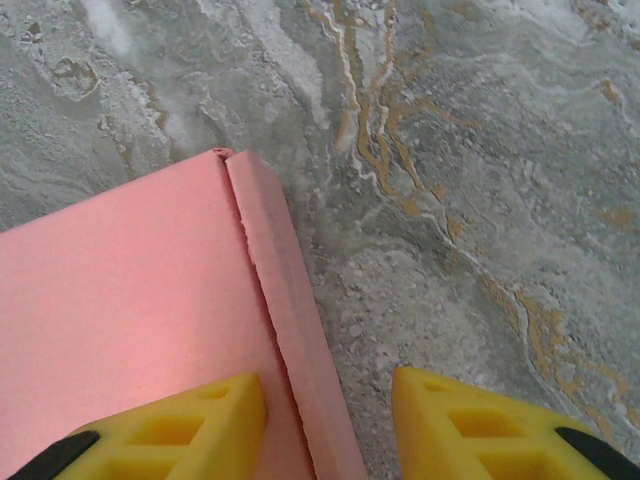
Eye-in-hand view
The actual distance between the spot at pixel <303, 356> and the spot at pixel <570, 272> is close to 0.087 m.
The spot at pixel <570, 272> lies at roughly 0.119 m from the camera.
Of the spot at pixel <303, 356> and the spot at pixel <407, 345>, the one sitting further away is the spot at pixel <407, 345>.
